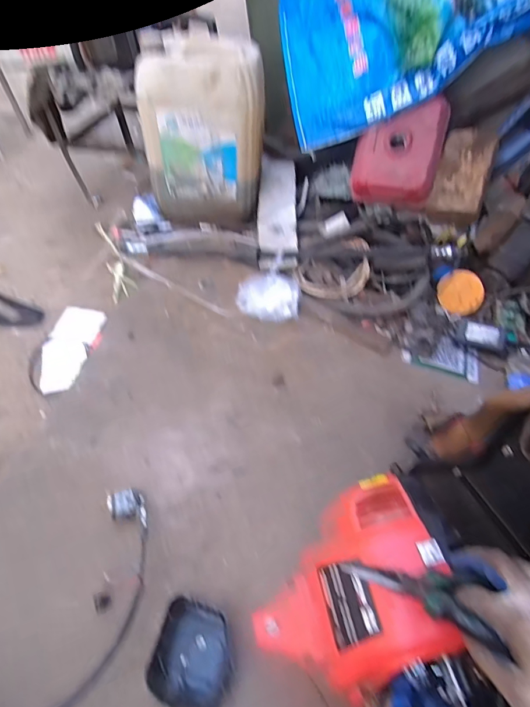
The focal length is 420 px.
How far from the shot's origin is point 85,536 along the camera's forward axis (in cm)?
66.1

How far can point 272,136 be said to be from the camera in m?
1.171

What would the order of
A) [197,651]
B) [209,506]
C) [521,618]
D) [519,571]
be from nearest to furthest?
[521,618], [519,571], [197,651], [209,506]

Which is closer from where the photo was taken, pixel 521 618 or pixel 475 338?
pixel 521 618

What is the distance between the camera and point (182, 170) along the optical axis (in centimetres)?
101.8

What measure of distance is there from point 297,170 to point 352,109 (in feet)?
0.765

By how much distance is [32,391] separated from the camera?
0.942 m

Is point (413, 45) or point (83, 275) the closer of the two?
point (413, 45)

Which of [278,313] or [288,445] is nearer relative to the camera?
[288,445]

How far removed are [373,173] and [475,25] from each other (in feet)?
1.147

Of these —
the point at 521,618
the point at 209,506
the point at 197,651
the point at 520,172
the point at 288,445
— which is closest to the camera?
the point at 521,618

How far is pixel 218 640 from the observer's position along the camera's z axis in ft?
1.949

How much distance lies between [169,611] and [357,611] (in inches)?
12.88

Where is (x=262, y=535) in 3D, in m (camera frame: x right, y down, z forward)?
(-0.003, 0.301, 0.694)

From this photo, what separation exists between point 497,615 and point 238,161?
975mm

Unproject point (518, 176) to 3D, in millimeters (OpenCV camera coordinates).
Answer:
(665, -465, 1101)

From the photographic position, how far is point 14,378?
96.1cm

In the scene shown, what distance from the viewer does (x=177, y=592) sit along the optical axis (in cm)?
63.3

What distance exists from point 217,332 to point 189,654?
0.587 metres

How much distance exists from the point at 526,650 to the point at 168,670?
47.1 cm

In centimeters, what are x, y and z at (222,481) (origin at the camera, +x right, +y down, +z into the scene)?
(-7.5, 22.8, 74.7)

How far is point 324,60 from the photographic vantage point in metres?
0.960

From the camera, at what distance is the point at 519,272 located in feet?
3.203
